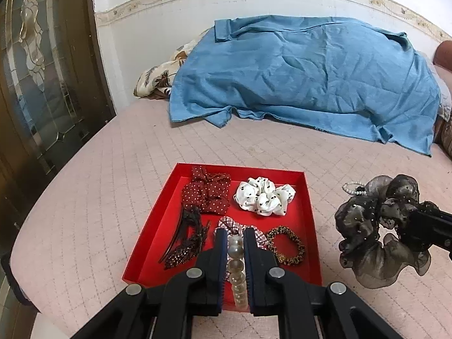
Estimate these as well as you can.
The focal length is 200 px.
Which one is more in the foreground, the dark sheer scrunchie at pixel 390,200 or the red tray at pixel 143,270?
The dark sheer scrunchie.
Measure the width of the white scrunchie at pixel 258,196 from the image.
About 8.0 cm.
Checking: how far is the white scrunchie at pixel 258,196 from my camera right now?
About 30.2 cm.
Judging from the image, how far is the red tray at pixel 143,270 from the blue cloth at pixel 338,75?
About 65.4 cm.
